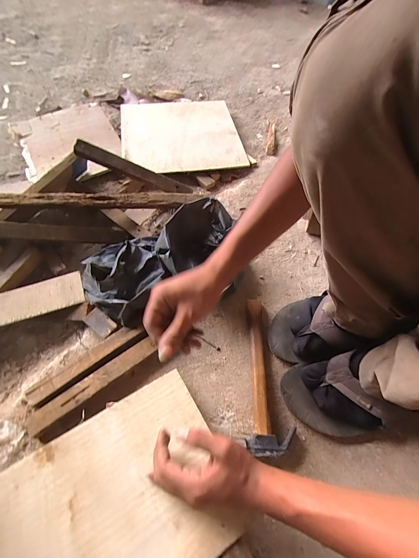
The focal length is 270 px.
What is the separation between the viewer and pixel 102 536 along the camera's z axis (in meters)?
0.318

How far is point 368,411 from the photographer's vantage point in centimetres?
39.6

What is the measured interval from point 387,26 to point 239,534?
1.576ft

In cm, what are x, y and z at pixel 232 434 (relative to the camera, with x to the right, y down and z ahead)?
(3.5, 23.6, 41.2)

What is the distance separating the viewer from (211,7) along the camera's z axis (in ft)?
4.855

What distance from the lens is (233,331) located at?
496 mm

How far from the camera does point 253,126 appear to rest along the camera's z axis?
874 millimetres

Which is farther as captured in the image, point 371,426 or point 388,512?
point 371,426

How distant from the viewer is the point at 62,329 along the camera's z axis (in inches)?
19.84

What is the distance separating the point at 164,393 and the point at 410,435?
0.381 meters

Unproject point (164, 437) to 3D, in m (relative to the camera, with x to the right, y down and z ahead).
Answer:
(-0.055, 0.196, 0.335)

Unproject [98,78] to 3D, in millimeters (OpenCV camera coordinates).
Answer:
(-403, -728, 988)

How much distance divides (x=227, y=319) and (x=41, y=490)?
0.349 meters

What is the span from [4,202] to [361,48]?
1.965ft

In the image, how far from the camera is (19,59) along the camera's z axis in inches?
42.56

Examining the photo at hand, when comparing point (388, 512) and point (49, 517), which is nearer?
point (388, 512)

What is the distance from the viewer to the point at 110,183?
71.2 cm

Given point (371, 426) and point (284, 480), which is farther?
point (371, 426)

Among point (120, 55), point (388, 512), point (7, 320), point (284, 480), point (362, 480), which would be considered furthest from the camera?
point (120, 55)

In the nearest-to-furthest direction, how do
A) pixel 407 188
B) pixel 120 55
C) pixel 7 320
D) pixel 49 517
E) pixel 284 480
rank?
1. pixel 407 188
2. pixel 284 480
3. pixel 49 517
4. pixel 7 320
5. pixel 120 55

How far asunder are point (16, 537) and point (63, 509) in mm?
54

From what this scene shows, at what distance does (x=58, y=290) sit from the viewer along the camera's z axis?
0.504 meters

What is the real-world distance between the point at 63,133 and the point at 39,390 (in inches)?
27.40
